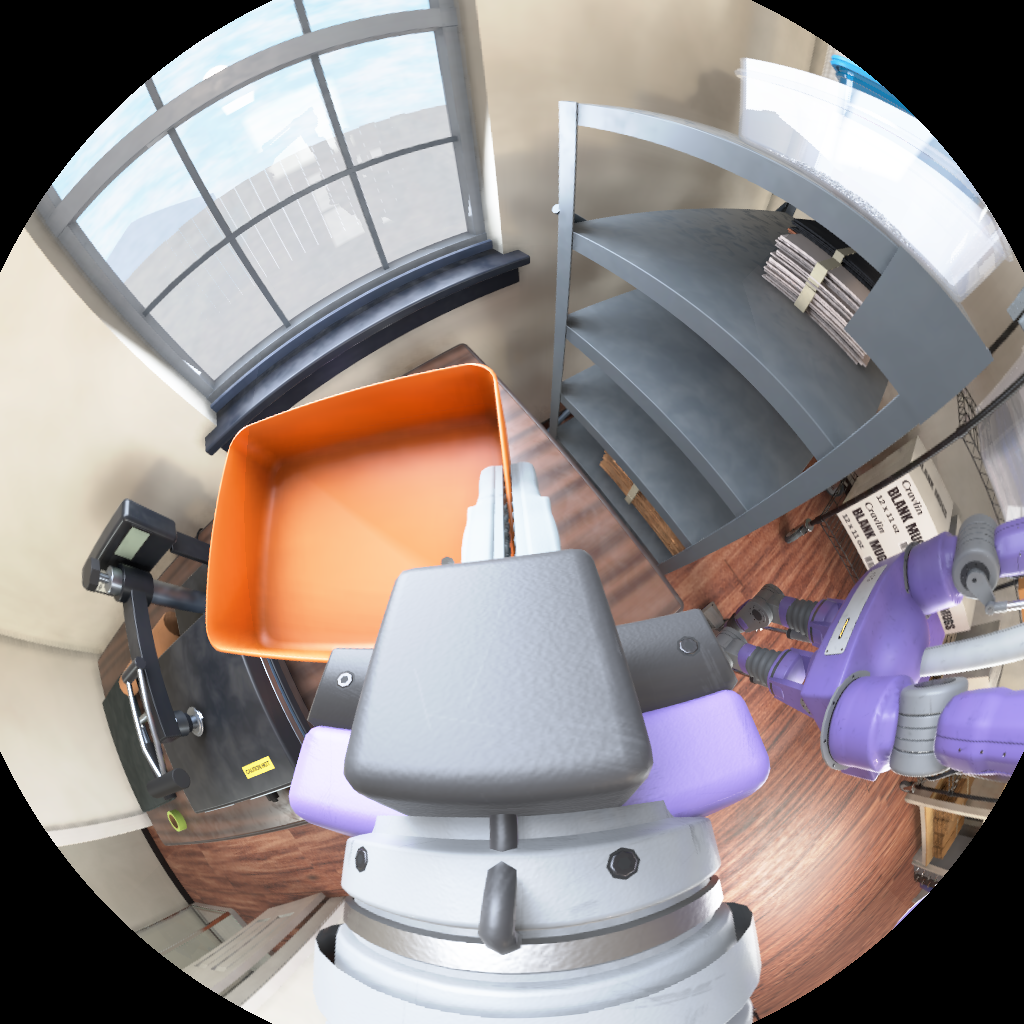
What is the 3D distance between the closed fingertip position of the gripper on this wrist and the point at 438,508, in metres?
0.047

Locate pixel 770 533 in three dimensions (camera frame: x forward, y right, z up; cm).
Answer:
(124.7, 118.4, -9.8)

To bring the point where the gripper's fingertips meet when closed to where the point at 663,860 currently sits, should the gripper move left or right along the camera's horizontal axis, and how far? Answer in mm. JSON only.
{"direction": "right", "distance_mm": 19}

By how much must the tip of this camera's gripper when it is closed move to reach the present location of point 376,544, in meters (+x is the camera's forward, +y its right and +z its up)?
(0.018, -0.077, -0.035)

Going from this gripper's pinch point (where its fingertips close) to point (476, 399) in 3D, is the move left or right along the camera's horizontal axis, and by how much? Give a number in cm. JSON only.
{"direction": "left", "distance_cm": 1.9}

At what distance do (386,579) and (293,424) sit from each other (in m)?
0.115

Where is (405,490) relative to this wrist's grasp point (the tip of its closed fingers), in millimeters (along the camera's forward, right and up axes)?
(27, -62, -3)

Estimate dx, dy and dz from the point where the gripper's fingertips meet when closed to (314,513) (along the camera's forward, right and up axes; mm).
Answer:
(28, -127, -17)

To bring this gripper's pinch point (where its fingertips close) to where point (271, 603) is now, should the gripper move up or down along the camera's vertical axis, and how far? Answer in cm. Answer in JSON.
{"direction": "down", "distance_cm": 7.6}

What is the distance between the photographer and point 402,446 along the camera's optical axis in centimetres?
20.5

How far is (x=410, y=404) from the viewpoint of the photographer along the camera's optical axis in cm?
18.6

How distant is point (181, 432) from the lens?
0.455m

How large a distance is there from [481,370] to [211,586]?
197mm

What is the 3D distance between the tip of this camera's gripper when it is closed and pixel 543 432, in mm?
493

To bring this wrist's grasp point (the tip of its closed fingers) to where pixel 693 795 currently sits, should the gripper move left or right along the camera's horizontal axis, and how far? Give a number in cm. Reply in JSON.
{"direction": "right", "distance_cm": 2.7}

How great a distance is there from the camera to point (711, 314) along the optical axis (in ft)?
0.914

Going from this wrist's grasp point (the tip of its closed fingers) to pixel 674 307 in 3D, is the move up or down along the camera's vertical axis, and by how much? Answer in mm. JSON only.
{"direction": "up", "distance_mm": 217}

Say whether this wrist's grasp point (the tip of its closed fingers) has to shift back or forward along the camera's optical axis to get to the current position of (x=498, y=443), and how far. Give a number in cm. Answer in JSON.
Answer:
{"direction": "forward", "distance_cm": 3.0}

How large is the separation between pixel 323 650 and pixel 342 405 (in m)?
0.142

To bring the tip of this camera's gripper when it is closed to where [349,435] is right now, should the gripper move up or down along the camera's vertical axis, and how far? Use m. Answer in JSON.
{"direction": "up", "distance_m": 0.034}
